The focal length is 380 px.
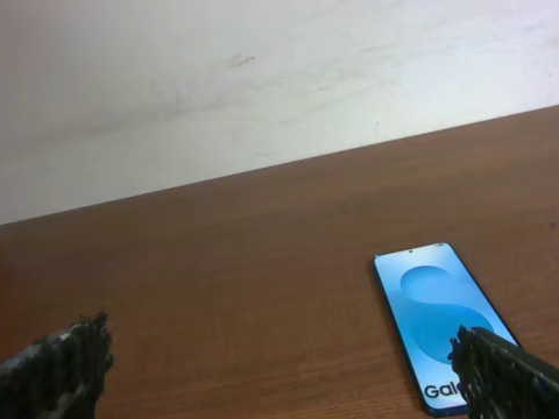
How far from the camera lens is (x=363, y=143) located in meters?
0.608

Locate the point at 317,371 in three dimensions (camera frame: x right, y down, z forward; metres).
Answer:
(0.028, 0.121, 0.279)

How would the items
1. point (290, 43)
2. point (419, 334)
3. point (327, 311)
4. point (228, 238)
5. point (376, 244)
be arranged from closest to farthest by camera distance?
1. point (419, 334)
2. point (327, 311)
3. point (376, 244)
4. point (228, 238)
5. point (290, 43)

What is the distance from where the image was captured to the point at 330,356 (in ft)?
0.947

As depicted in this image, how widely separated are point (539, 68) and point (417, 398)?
1.769 ft

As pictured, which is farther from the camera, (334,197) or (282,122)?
(282,122)

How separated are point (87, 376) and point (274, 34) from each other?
1.713 feet

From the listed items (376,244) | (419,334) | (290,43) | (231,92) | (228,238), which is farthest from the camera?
(231,92)

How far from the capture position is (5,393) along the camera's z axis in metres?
0.063

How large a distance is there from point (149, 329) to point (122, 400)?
73 millimetres

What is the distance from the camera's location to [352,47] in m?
0.533

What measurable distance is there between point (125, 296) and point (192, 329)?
114 millimetres

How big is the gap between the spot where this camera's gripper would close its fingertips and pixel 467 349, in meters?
0.046

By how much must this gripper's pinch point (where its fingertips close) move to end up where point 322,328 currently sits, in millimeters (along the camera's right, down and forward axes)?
(34, 65, 219)

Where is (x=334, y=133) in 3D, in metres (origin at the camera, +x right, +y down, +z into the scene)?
(0.088, -0.121, 0.599)

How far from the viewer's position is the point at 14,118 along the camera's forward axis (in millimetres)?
585

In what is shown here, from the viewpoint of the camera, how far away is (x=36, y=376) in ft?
0.231

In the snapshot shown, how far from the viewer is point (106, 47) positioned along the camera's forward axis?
0.534 meters

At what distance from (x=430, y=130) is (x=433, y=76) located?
0.085 meters

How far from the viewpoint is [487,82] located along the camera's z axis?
21.95 inches

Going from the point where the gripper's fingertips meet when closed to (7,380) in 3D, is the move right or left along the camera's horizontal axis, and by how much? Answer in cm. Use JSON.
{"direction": "left", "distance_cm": 4.7}

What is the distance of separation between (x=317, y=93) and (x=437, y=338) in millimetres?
403

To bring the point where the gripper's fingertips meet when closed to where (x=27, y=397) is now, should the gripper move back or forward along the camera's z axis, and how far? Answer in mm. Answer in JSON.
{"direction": "back", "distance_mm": 27}

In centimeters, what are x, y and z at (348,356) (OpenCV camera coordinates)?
(5.3, 11.2, 28.5)

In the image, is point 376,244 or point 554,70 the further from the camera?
point 554,70

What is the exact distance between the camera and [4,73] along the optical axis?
552 millimetres

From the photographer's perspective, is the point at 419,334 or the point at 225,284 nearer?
the point at 419,334
